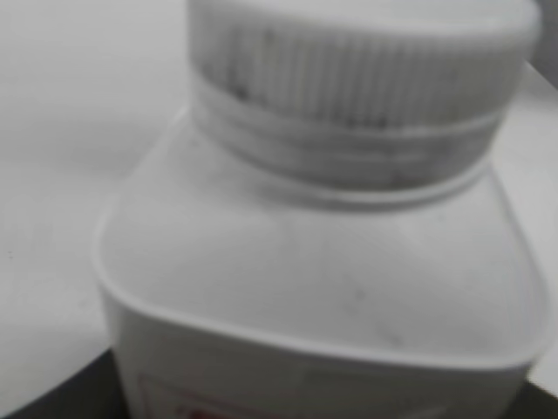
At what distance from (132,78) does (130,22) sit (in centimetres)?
12.1

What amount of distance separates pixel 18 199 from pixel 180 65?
16.9cm

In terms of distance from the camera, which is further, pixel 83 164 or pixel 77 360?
pixel 83 164

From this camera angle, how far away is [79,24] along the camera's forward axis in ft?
1.245

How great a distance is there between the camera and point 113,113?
26.1 cm

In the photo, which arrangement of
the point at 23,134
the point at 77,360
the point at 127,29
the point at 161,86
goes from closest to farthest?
the point at 77,360
the point at 23,134
the point at 161,86
the point at 127,29

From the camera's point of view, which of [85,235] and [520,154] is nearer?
[85,235]

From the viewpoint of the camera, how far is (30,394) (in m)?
0.127

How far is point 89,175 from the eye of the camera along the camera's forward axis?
0.696ft

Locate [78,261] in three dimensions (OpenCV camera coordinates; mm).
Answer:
(-79, 26, 169)

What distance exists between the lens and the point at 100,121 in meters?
0.253

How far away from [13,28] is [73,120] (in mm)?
178

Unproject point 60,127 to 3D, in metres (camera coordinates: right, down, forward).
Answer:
(-0.124, -0.039, 0.246)

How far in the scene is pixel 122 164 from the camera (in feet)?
0.724

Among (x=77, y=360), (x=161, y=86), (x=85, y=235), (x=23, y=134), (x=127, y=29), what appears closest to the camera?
(x=77, y=360)

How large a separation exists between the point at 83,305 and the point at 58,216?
2.12 inches

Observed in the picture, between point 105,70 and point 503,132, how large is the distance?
272mm

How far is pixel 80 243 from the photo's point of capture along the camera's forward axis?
6.93 inches

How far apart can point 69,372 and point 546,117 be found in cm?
31.2

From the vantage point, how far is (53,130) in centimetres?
24.3

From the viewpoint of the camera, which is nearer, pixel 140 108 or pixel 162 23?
pixel 140 108

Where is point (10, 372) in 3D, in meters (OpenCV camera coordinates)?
(-0.082, 0.054, 0.131)

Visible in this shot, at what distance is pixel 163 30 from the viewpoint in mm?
383
